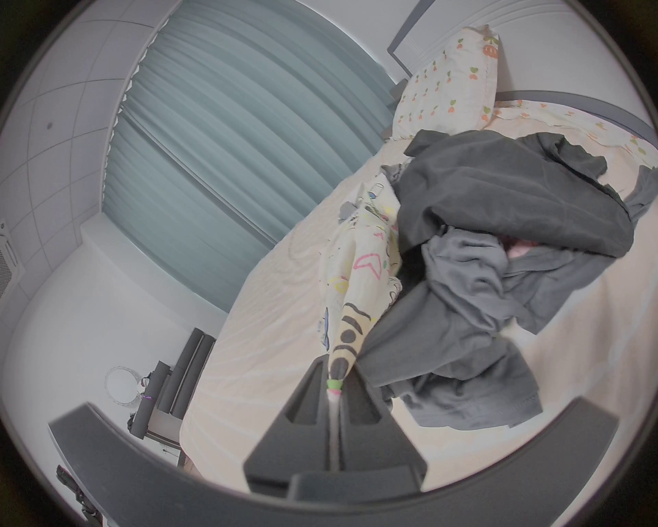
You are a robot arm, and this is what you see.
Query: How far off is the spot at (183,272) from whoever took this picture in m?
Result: It's 2.05 m away.
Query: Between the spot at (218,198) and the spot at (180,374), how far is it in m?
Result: Roughly 2.13 m.
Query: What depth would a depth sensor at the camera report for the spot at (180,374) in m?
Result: 1.56 m or so.
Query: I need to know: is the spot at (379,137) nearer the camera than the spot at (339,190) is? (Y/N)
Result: N
